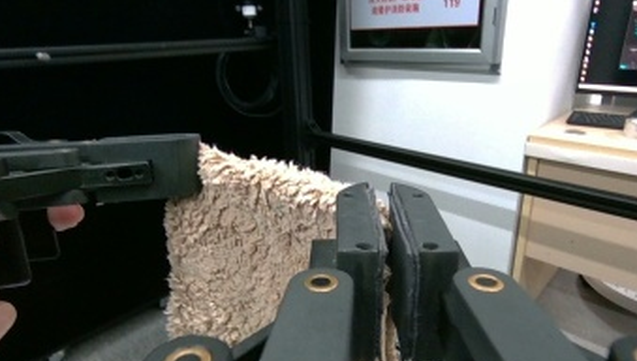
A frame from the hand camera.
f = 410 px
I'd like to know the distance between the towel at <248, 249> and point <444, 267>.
10.9 cm
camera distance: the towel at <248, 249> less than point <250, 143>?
yes
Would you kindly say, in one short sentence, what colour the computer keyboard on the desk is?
The keyboard is black.
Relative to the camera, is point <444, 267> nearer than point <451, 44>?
yes
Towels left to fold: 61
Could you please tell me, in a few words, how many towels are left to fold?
61 towels
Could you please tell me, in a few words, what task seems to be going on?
Handling or folding a towel
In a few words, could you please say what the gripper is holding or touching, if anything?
A fluffy beige cloth
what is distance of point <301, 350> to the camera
5.4 cm
